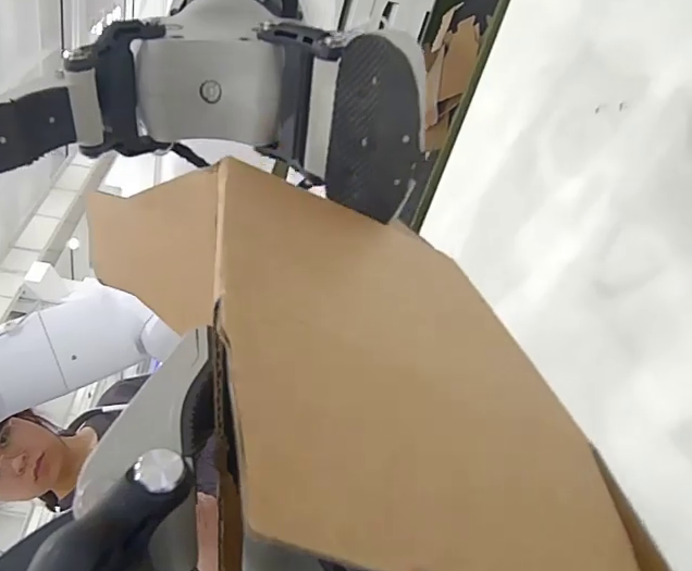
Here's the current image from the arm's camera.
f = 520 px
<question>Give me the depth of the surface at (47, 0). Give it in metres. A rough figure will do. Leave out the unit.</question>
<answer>5.81</answer>
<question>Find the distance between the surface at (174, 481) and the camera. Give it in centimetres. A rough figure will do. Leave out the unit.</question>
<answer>8</answer>
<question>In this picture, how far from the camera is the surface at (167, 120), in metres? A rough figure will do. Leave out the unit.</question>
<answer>0.20</answer>
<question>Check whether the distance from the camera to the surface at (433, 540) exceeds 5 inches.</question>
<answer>No</answer>
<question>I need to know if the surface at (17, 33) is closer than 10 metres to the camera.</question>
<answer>Yes</answer>
